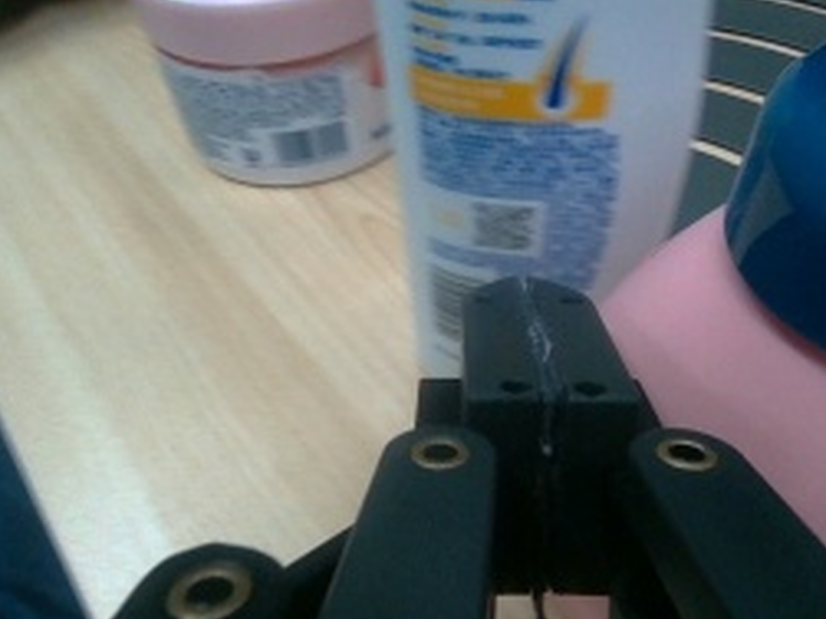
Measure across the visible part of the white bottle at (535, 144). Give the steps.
Physical size ≈ 5.5 cm
Opposite edges: (396, 144), (686, 144)
Size in pixels = 686 − 396 = 290 px
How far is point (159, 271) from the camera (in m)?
0.236
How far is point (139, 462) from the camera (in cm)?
19.2
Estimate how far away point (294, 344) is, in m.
0.215
